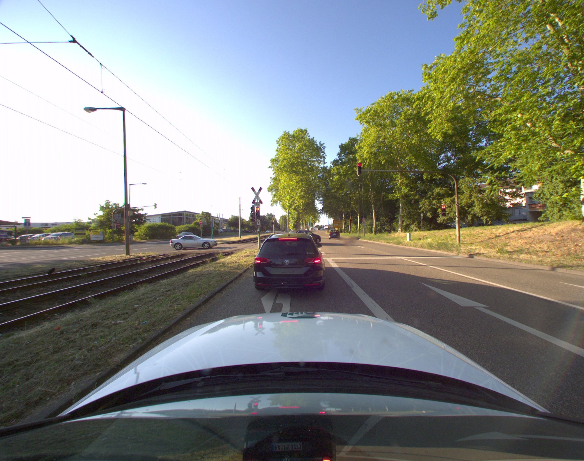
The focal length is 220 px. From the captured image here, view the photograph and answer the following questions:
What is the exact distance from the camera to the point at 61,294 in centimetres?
581

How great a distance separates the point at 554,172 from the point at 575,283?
12.6 metres

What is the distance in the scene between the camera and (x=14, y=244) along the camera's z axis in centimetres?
2936

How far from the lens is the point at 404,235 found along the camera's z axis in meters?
26.0

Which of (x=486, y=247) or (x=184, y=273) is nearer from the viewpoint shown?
(x=184, y=273)

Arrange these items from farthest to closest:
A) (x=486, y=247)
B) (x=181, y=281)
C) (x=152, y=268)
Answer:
(x=486, y=247)
(x=152, y=268)
(x=181, y=281)

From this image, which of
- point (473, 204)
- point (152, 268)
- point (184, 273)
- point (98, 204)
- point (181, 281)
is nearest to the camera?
point (181, 281)

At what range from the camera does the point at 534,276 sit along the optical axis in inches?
268

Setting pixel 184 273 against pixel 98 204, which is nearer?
pixel 184 273

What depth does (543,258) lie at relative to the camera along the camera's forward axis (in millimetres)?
9202

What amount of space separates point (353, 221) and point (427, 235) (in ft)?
178

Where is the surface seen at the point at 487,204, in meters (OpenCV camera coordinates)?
(20.61, -2.61, 23.53)

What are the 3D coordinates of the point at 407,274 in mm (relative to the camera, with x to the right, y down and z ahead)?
(3721, 1494, 7306)

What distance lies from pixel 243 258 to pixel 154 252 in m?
10.9

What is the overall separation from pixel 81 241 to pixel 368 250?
132 feet

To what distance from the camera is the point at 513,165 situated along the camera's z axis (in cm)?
1676

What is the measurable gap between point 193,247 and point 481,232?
23276 millimetres

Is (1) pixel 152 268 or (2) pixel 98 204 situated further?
(2) pixel 98 204

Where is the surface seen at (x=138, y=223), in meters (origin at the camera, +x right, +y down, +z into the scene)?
(-29.03, -1.03, 40.21)

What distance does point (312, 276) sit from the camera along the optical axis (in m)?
4.79

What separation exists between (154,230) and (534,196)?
57.8 metres

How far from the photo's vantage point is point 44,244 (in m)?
30.0

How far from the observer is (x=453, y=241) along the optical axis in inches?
644
